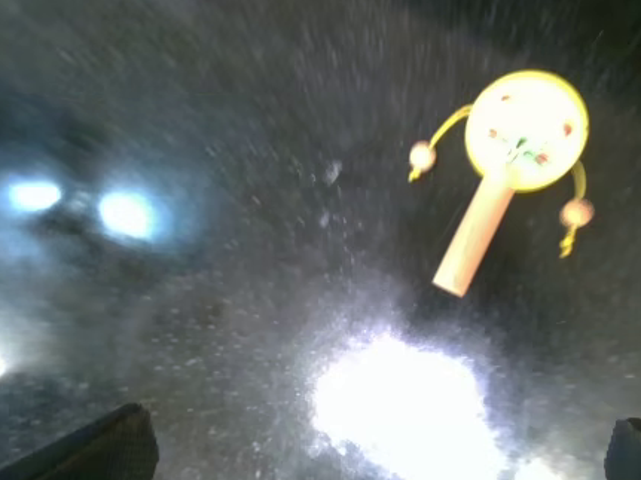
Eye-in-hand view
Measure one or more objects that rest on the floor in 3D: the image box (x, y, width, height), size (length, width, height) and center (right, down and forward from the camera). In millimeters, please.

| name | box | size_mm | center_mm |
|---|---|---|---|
| wooden rattle drum | [410, 70, 183, 227] | [81, 73, 15] | [77, -25, 198] |

